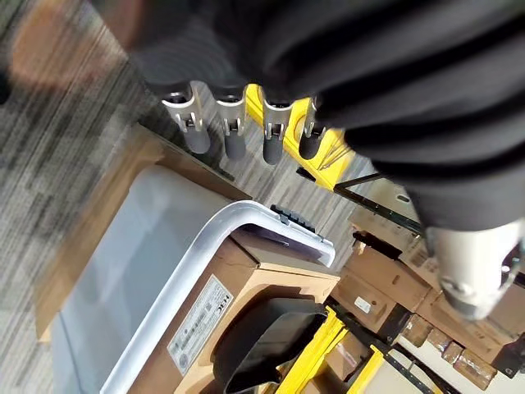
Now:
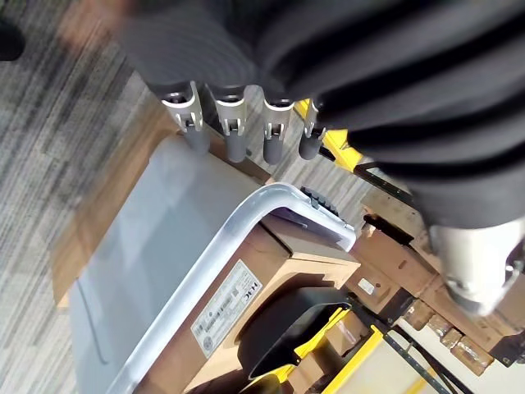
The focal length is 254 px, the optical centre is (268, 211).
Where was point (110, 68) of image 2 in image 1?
[92, 107]
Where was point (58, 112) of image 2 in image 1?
[42, 150]
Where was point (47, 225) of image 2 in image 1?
[30, 260]
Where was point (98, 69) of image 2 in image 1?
[81, 108]
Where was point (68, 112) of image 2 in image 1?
[52, 149]
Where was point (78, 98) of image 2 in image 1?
[61, 136]
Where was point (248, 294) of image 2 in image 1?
[221, 307]
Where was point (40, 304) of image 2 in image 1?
[24, 343]
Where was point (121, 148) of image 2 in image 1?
[105, 181]
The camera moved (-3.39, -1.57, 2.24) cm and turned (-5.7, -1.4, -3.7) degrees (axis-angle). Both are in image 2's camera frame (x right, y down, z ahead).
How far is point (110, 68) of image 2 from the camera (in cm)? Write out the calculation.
Match in image 1: (92, 107)
Lens distortion: small
Corrected for the turn = (92, 107) rotated by (5.7, 1.4, 3.7) degrees = (101, 67)
Shift in x = 101 − 110 = -9 px, too small to triangulate
Estimated depth ≈ 55.7 cm
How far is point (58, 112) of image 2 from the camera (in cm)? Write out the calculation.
Match in image 1: (42, 150)
Lens distortion: small
Corrected for the turn = (42, 150) rotated by (5.7, 1.4, 3.7) degrees = (51, 110)
Shift in x = 51 − 58 = -7 px, too small to triangulate
Estimated depth ≈ 55.1 cm
